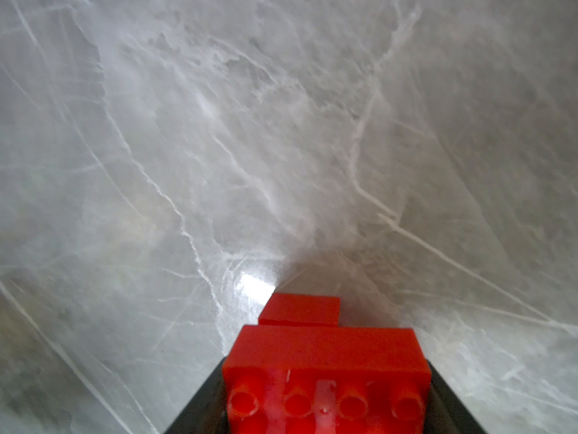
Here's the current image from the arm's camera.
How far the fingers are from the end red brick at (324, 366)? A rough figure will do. About 2 cm
